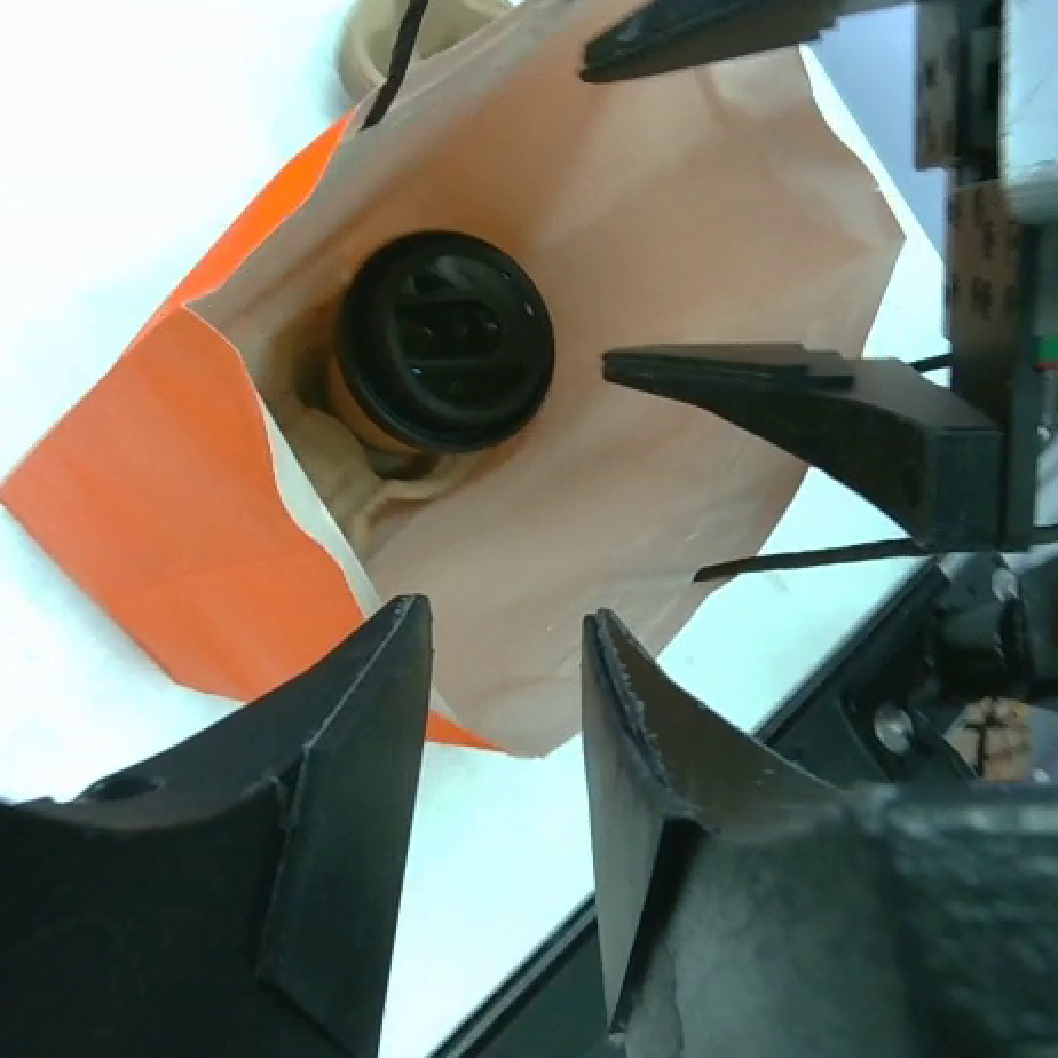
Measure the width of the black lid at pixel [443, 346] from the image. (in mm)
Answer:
83 millimetres.
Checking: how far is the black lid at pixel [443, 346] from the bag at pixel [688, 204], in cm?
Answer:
10.4 centimetres.
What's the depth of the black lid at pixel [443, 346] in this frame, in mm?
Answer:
346 millimetres.
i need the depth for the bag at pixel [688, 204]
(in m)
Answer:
0.307 metres.
